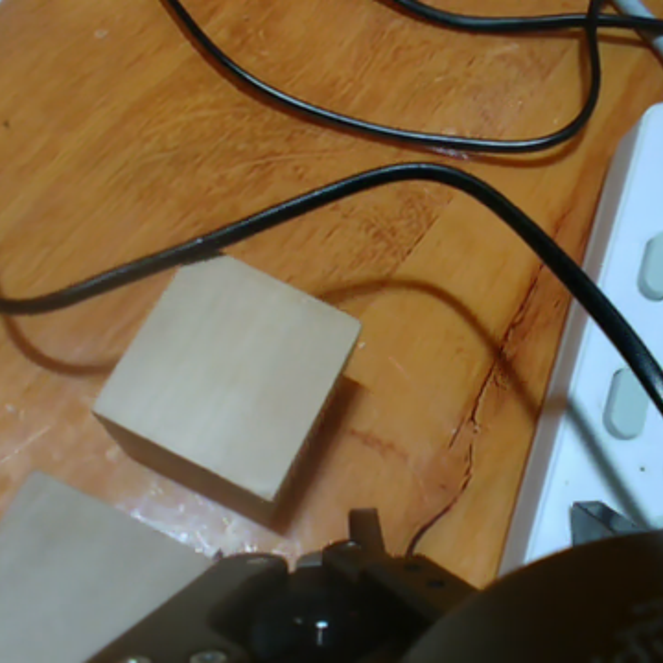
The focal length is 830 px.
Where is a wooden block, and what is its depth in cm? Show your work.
Pixel: (225, 374)
Edges: (136, 335), (317, 425)
Apparent size = sqrt((317 - 136)^2 + (425 - 335)^2) = 202 px
True size ≈ 4.9 cm
Depth = focal length * true size / apparent size = 830 * 4.9 / 202 = 20.1 cm
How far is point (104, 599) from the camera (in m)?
0.178
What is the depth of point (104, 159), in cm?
27.2
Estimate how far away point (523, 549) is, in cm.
21.6
